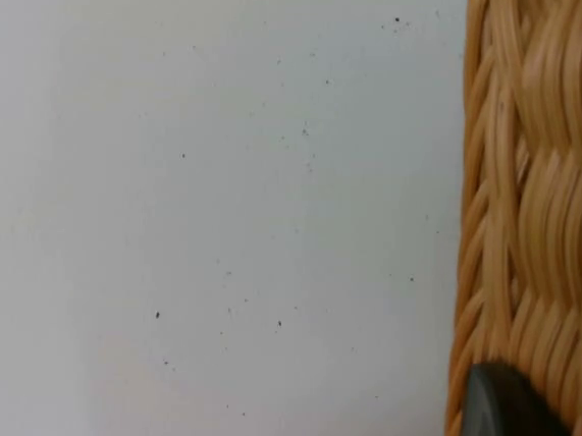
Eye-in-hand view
1. what is distance of the point at column 426, row 108 to the camera
Give it in cm. Answer in a sentence.
Looking through the camera, the point at column 426, row 108 is about 20.5 cm away.
2. How far from the camera would you say the point at column 443, row 30 is (cm)? Answer in a sentence.
The depth of the point at column 443, row 30 is 20.4 cm.
3. Tell me the distance from the camera to the point at column 246, row 267. Give it in cm. Answer in a sentence.
The camera sees the point at column 246, row 267 at a depth of 18.8 cm.
4. For the point at column 9, row 84 and the point at column 366, row 276, which is farther from the camera? Answer in a sentence.
Given the point at column 9, row 84 and the point at column 366, row 276, the farther one from the lens is the point at column 366, row 276.
5. When you look at this photo, can you tell me which of the two, the point at column 80, row 403 or the point at column 367, row 286, is positioned farther away from the camera that took it? Answer in a sentence.
In terms of distance to the camera, between the point at column 80, row 403 and the point at column 367, row 286 the larger belongs to the point at column 367, row 286.
